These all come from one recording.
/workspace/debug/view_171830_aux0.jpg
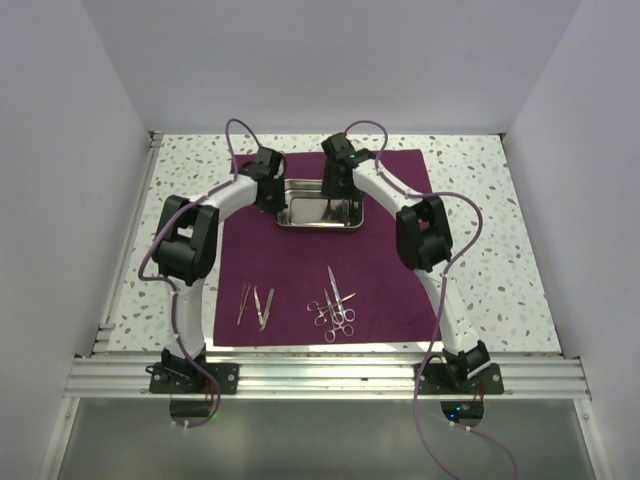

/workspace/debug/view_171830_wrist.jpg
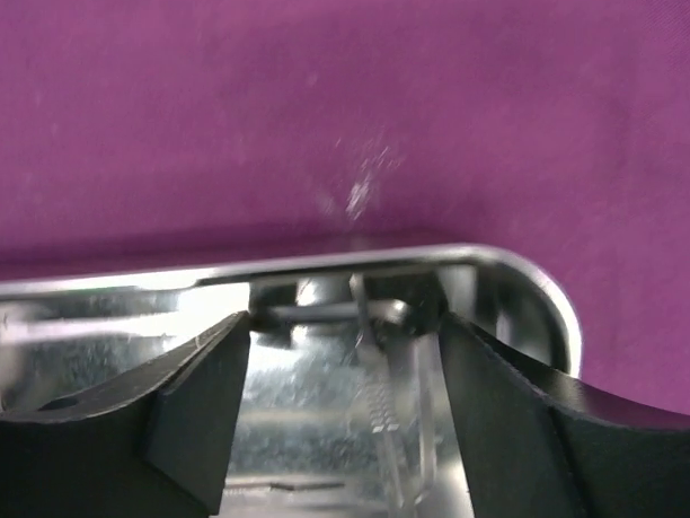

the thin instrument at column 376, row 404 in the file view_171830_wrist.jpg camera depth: 16.0 cm.
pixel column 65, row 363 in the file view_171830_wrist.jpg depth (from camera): 16.4 cm.
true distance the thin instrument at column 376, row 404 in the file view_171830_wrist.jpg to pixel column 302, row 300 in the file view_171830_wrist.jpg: 4.9 cm.
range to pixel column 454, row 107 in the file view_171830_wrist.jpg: 12.9 cm.
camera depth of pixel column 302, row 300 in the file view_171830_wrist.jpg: 14.6 cm.
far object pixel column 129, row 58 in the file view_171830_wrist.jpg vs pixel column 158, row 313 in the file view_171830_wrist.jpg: Pixel column 158, row 313 in the file view_171830_wrist.jpg.
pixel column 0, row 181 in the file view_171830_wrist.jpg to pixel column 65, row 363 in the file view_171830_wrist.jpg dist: 6.8 cm.
